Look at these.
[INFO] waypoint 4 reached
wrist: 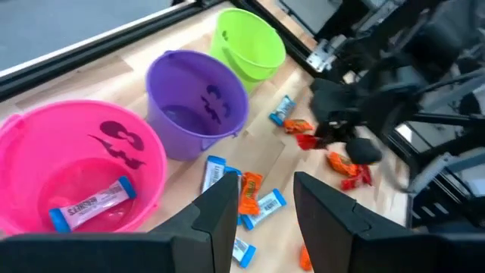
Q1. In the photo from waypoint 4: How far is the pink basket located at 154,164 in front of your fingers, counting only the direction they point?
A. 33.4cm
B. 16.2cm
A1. B

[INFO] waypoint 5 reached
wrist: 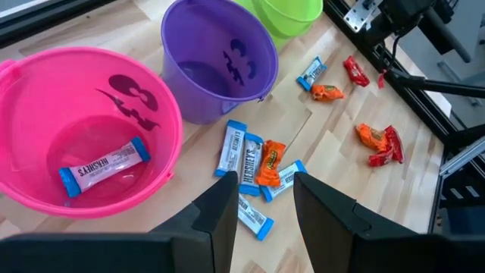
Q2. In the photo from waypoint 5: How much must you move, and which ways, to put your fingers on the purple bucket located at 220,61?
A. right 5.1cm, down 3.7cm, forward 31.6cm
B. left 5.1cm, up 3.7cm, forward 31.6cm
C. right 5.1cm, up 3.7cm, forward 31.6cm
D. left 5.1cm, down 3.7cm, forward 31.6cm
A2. B

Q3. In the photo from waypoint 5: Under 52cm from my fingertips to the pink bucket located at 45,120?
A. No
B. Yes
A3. B

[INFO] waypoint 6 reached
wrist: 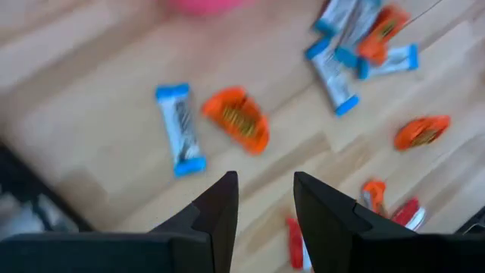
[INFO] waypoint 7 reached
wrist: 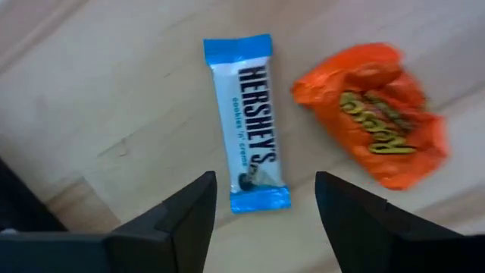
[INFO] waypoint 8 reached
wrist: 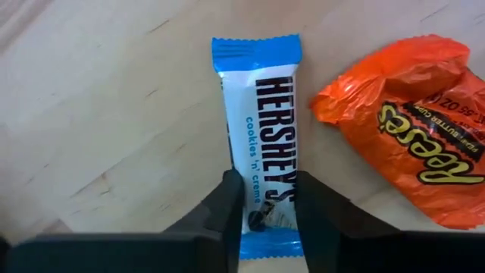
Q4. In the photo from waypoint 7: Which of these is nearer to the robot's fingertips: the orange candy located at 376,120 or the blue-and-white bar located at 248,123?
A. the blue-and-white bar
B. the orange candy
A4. A

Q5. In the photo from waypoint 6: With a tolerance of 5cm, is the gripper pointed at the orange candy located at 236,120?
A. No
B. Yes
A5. B

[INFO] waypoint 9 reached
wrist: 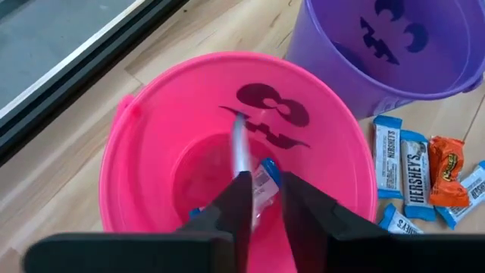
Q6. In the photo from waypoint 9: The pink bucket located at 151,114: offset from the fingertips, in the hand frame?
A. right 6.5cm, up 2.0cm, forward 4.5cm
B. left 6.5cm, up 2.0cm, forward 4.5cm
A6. B

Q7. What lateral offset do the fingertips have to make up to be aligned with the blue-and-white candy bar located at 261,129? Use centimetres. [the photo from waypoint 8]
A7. Left 0.4cm

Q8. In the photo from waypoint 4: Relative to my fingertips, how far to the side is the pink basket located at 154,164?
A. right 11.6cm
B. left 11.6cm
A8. B

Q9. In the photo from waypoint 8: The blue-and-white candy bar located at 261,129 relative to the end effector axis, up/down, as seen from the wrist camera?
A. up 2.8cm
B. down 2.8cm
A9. A

